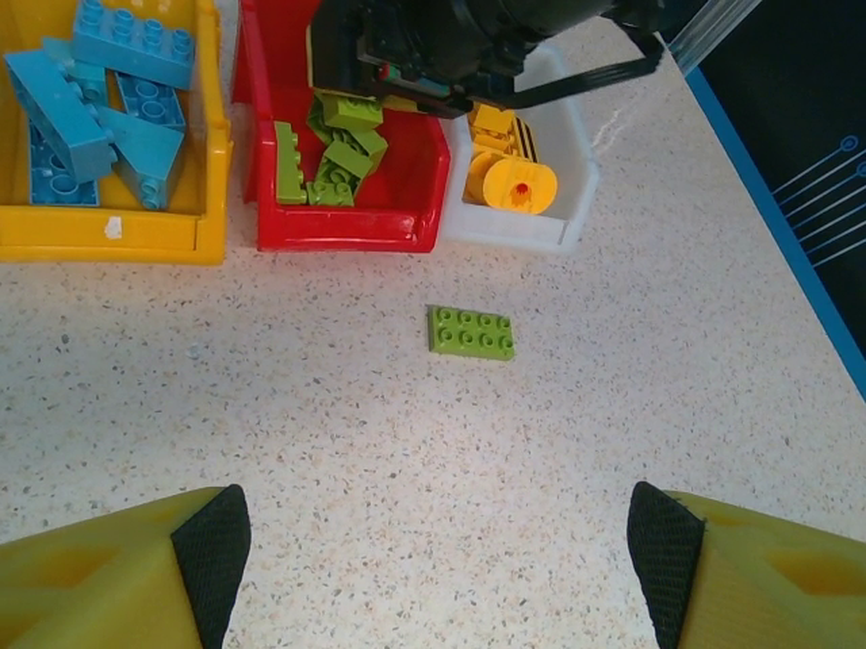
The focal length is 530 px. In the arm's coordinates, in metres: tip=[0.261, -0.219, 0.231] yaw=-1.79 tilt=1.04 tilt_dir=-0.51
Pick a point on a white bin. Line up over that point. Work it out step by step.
White bin: pixel (563, 148)
Where the gripper would land: (259, 574)
Gap right in the image ≈ 0.180 m
Gap up in the image ≈ 0.316 m
Image right, in the arm's axes = (cos(yaw), sin(yaw)) = (cos(-1.79), sin(-1.79)) = (-0.217, -0.976)
Image up, in the arm's axes = (-sin(yaw), cos(yaw)) = (0.976, -0.217)
Move = gap right · image right + gap up · image up = 0.180 · (-0.217, -0.976) + 0.316 · (0.976, -0.217) = (0.269, -0.244) m
Goal = tip + move = (0.261, -0.219) + (0.269, -0.244) = (0.530, -0.463) m
Length of the move = √(0.269² + (-0.244)²) = 0.363 m
Lined up before moving (within 0.02 m)? 0.363 ≥ 0.02, so no
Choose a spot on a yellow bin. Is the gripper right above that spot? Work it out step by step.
Yellow bin: pixel (118, 230)
Where the gripper would land: (259, 574)
Gap right in the image ≈ -0.103 m
Gap up in the image ≈ 0.159 m
Image right, in the arm's axes = (cos(yaw), sin(yaw)) = (cos(-1.79), sin(-1.79)) = (-0.217, -0.976)
Image up, in the arm's axes = (-sin(yaw), cos(yaw)) = (0.976, -0.217)
Move = gap right · image right + gap up · image up = -0.103 · (-0.217, -0.976) + 0.159 · (0.976, -0.217) = (0.178, 0.066) m
Goal = tip + move = (0.261, -0.219) + (0.178, 0.066) = (0.439, -0.153) m
Length of the move = √(0.178² + 0.066²) = 0.190 m
Lined up (within 0.02 m)? 0.190 ≥ 0.02, so no
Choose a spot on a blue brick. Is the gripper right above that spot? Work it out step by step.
Blue brick: pixel (49, 100)
Where the gripper would land: (259, 574)
Gap right in the image ≈ -0.149 m
Gap up in the image ≈ 0.215 m
Image right, in the arm's axes = (cos(yaw), sin(yaw)) = (cos(-1.79), sin(-1.79)) = (-0.217, -0.976)
Image up, in the arm's axes = (-sin(yaw), cos(yaw)) = (0.976, -0.217)
Move = gap right · image right + gap up · image up = -0.149 · (-0.217, -0.976) + 0.215 · (0.976, -0.217) = (0.242, 0.099) m
Goal = tip + move = (0.261, -0.219) + (0.242, 0.099) = (0.503, -0.120) m
Length of the move = √(0.242² + 0.099²) = 0.261 m
Lined up (within 0.02 m)? 0.261 ≥ 0.02, so no
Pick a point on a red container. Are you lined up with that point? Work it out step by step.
Red container: pixel (393, 217)
Where the gripper would land: (259, 574)
Gap right in the image ≈ 0.045 m
Gap up in the image ≈ 0.213 m
Image right, in the arm's axes = (cos(yaw), sin(yaw)) = (cos(-1.79), sin(-1.79)) = (-0.217, -0.976)
Image up, in the arm's axes = (-sin(yaw), cos(yaw)) = (0.976, -0.217)
Move = gap right · image right + gap up · image up = 0.045 · (-0.217, -0.976) + 0.213 · (0.976, -0.217) = (0.198, -0.090) m
Goal = tip + move = (0.261, -0.219) + (0.198, -0.090) = (0.459, -0.309) m
Length of the move = √(0.198² + (-0.090)²) = 0.217 m
Lined up (within 0.02 m)? 0.217 ≥ 0.02, so no
